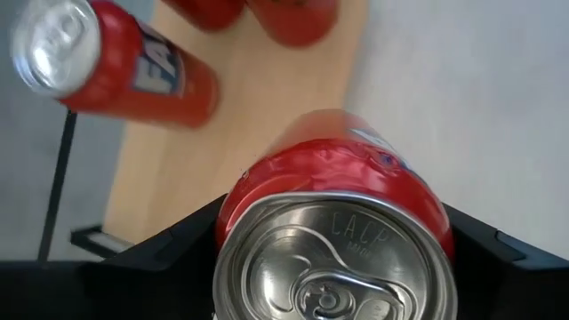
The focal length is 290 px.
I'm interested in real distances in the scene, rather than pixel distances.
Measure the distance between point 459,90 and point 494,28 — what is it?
0.264 ft

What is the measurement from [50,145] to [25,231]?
1.648ft

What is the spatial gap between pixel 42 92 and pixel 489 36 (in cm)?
42.9

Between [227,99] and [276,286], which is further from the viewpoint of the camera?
[227,99]

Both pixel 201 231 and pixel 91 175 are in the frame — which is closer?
pixel 201 231

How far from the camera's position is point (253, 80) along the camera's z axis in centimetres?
24.9

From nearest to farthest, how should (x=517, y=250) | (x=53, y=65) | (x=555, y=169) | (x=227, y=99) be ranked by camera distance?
(x=517, y=250) < (x=53, y=65) < (x=227, y=99) < (x=555, y=169)

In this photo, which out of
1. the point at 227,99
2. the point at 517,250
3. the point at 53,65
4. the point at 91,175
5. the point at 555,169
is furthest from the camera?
the point at 91,175

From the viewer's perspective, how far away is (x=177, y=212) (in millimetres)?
267

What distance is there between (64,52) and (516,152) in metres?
0.424

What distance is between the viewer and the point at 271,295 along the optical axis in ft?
0.247

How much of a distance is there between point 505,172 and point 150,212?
39.2cm

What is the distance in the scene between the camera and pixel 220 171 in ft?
0.843

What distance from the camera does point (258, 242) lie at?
7.4cm

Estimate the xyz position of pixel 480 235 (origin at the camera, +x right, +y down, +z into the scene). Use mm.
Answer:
(51, 19, 75)

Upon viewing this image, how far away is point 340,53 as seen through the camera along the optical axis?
23.2 cm

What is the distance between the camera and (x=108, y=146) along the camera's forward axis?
4.251ft

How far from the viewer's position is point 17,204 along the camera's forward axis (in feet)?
4.840

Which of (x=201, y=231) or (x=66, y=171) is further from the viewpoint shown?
(x=66, y=171)

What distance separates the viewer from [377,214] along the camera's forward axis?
2.79 inches

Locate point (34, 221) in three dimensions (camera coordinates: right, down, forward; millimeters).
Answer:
(-1295, 301, 1458)

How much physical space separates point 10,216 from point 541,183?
6.946 ft

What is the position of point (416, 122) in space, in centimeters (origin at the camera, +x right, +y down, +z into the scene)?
(16.0, -5.1, 35.6)
